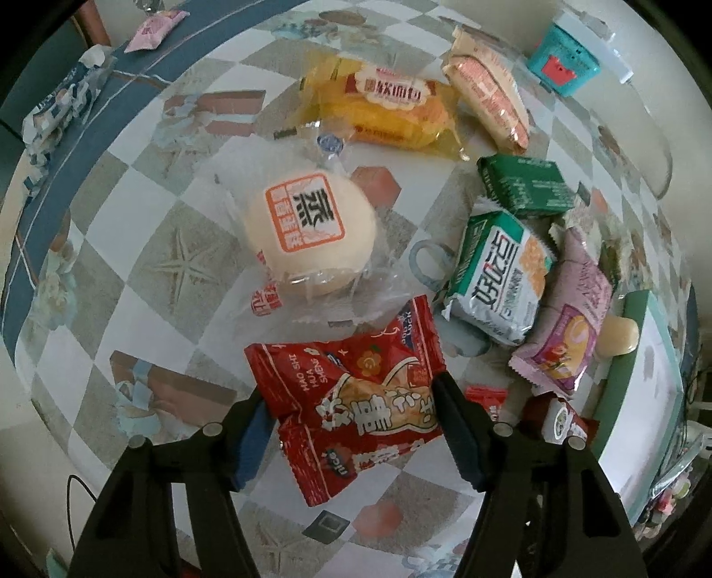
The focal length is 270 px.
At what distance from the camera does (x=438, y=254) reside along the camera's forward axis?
0.153 m

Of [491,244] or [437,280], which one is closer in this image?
[491,244]

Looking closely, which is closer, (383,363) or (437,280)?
(383,363)

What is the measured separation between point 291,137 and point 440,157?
105mm

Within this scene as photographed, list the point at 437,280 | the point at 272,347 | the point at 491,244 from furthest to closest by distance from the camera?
the point at 437,280 → the point at 491,244 → the point at 272,347

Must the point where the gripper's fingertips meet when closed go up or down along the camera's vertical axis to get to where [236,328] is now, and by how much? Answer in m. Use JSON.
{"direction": "up", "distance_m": 0.023}

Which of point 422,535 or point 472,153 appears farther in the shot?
point 472,153

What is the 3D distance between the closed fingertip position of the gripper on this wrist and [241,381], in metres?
0.060

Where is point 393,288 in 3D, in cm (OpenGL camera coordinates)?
(2.0, 0.9, -14.5)

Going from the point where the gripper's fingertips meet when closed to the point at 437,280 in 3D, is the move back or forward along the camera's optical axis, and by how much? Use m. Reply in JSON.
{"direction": "forward", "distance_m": 0.021}

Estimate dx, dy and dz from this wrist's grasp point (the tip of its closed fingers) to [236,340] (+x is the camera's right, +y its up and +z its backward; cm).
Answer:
(-6.3, 1.6, -0.4)

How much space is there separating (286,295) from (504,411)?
0.151 m

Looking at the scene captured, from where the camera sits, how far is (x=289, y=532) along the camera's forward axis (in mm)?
123

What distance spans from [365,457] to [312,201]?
100 millimetres

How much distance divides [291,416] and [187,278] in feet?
0.327

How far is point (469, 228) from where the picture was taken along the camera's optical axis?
0.147 metres

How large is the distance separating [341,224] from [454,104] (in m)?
0.132

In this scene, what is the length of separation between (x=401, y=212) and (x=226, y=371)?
133 millimetres

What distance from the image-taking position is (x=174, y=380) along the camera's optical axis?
0.417 ft

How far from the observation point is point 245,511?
0.122m

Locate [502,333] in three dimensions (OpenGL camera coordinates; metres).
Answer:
(0.080, -0.015, -0.132)

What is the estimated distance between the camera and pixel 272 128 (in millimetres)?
148

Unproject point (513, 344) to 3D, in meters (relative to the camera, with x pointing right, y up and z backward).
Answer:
(0.091, -0.023, -0.137)

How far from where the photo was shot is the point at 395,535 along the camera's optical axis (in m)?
0.132

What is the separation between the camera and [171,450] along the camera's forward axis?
0.201 ft

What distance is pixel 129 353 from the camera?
12.4cm

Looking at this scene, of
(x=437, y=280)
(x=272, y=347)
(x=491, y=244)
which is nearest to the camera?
(x=272, y=347)
